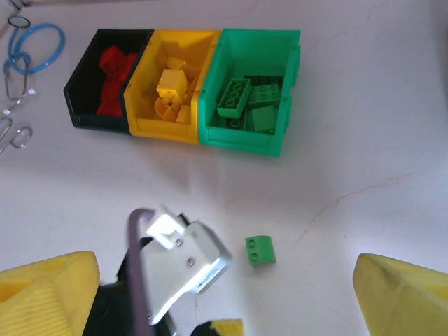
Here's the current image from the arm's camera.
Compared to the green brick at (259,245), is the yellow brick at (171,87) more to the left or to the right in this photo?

left

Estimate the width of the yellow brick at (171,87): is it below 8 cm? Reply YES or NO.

YES

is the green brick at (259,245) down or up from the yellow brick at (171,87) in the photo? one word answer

down

